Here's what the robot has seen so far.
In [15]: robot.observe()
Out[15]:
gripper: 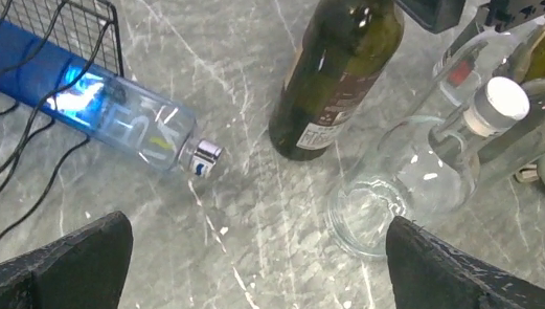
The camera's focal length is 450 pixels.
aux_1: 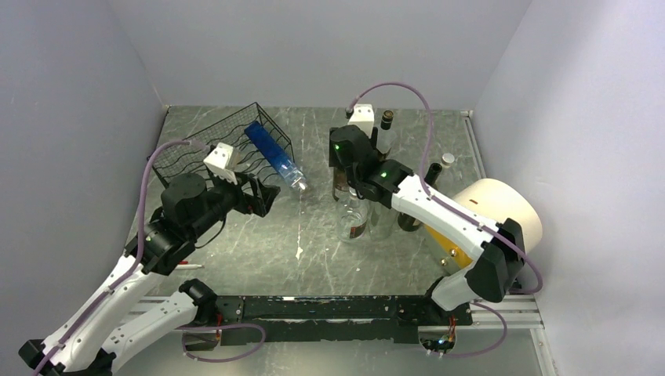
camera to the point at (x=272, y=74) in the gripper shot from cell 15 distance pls Looks like 556mm.
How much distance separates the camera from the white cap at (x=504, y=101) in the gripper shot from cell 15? Close to 290mm.
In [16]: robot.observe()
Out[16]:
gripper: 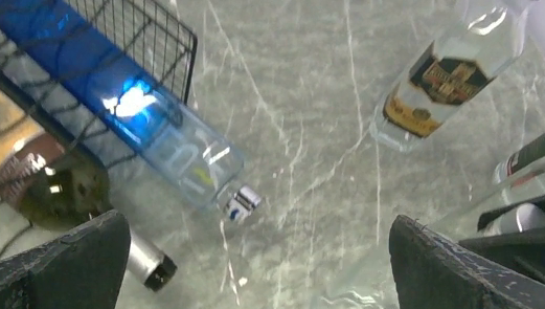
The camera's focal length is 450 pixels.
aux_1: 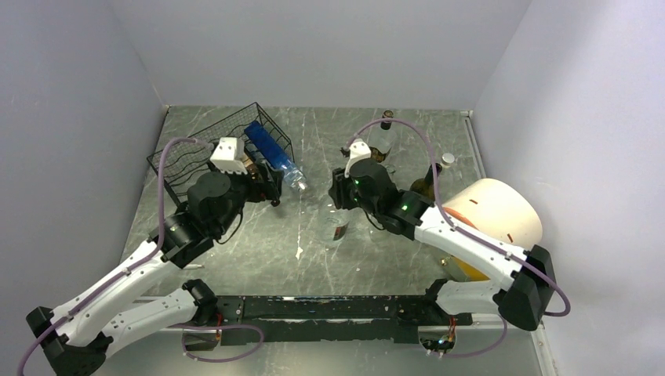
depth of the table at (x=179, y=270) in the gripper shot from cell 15 Approximately 418mm.
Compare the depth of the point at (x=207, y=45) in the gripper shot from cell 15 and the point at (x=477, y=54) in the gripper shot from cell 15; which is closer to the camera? Closer: the point at (x=477, y=54) in the gripper shot from cell 15
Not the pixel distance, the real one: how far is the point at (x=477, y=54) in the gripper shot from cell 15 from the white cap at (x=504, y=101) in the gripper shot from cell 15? That's roughly 110mm.
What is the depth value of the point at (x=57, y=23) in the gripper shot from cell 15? I'd say 517mm.
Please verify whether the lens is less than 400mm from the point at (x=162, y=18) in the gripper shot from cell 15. no
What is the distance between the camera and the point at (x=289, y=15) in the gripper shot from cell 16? Its depth is about 622mm.
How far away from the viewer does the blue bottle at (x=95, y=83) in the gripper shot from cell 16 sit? Its depth is about 399mm.
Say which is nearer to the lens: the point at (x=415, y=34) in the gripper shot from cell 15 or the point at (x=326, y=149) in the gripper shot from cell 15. That's the point at (x=326, y=149) in the gripper shot from cell 15.
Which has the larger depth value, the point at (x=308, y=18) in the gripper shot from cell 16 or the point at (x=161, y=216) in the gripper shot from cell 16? That would be the point at (x=308, y=18) in the gripper shot from cell 16.
